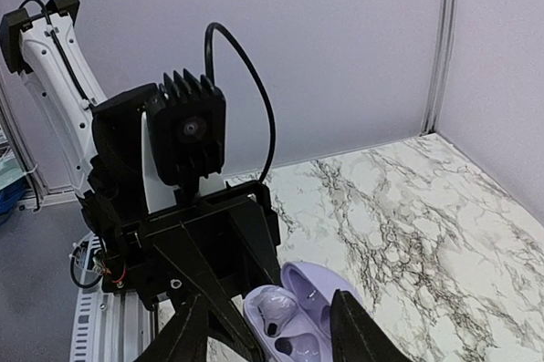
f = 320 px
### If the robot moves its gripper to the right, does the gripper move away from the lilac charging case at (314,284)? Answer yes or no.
No.

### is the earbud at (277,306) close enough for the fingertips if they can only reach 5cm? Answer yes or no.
Yes.

